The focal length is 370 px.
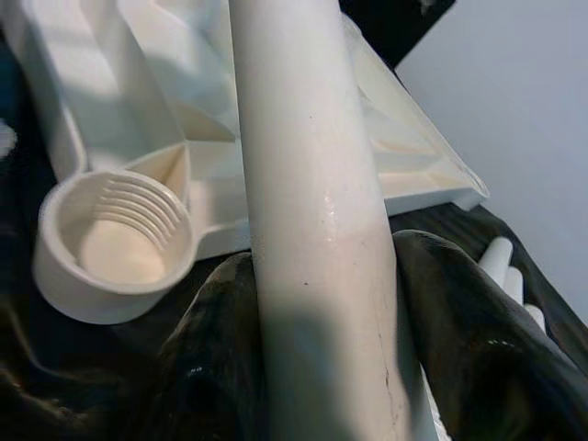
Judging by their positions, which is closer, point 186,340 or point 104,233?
point 186,340

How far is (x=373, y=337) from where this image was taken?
0.238 ft

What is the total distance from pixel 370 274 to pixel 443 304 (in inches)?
0.62

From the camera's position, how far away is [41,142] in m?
0.149

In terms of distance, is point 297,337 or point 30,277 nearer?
point 297,337

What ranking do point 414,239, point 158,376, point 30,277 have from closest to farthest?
point 158,376 < point 414,239 < point 30,277

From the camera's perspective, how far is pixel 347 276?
0.075m

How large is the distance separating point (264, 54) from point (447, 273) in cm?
6.5

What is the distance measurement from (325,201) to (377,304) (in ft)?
0.077

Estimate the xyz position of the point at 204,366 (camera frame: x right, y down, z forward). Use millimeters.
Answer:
(-13, 23, 58)

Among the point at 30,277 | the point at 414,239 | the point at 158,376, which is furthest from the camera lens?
the point at 30,277

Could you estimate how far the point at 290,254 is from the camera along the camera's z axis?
7.7 centimetres

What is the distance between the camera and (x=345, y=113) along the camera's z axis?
90 mm

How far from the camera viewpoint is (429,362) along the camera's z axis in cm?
6.9

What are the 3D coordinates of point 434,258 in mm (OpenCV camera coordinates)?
(28, 8, 72)

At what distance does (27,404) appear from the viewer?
0.105 metres

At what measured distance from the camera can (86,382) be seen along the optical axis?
11.8 cm

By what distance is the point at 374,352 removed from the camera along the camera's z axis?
0.235 ft

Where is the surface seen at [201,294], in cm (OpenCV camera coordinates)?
(-1.8, 1.6, 7.5)

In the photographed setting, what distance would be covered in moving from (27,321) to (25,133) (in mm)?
76
